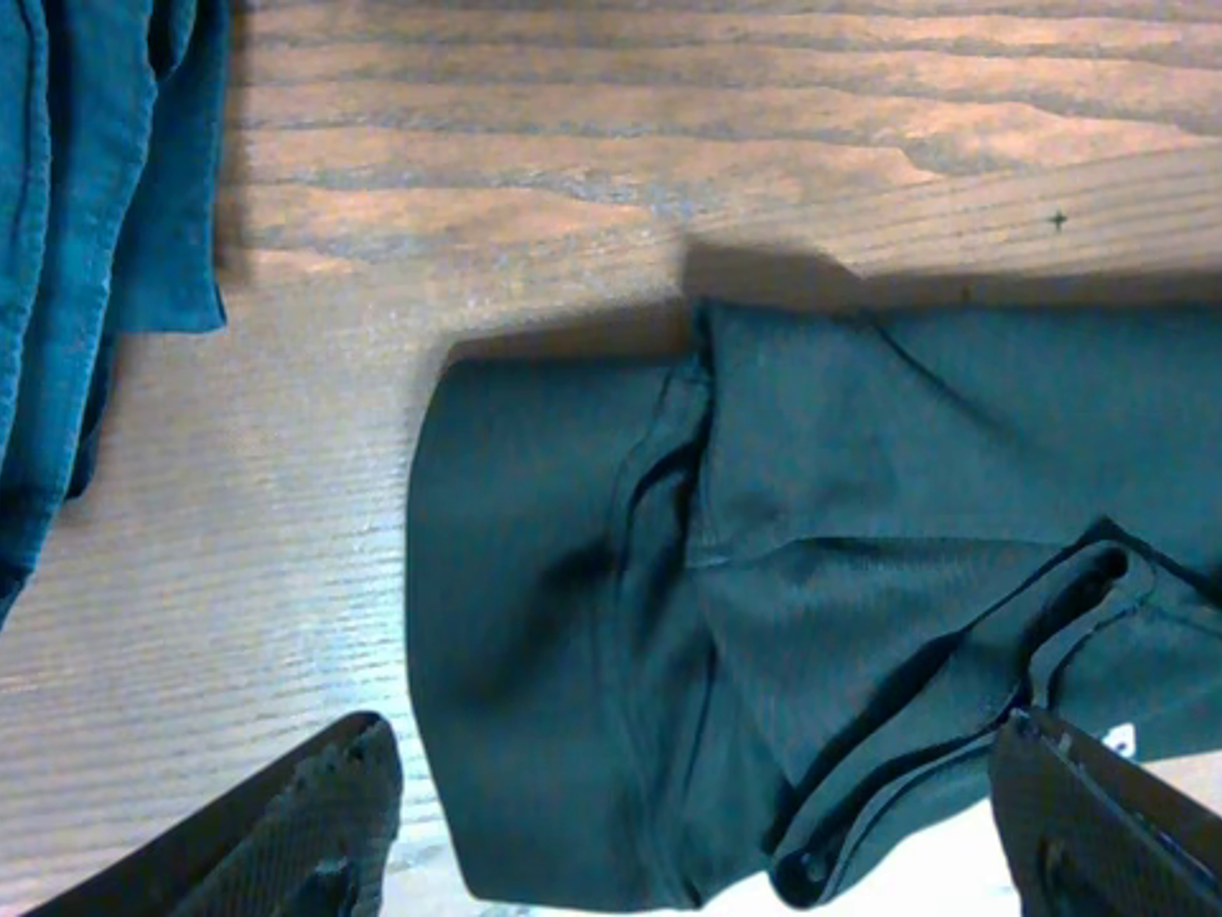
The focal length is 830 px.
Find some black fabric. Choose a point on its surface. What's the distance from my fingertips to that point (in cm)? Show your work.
Where the fingertips would meet: at (690, 752), depth ≈ 9.5 cm
Black fabric: at (813, 538), depth ≈ 25.0 cm
Forward = object depth - fingertip depth = 25.0 - 9.5 = 15.5 cm
Right of the fingertips ≈ 3.6 cm
Down from the fingertips ≈ -1.0 cm
Distance = sqrt(forward^2 + right^2 + down^2) = sqrt(15.5^2 + 3.6^2 + (-1.0)^2) = 15.9 cm
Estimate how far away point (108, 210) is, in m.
0.177
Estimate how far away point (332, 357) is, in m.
0.235
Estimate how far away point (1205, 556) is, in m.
0.275
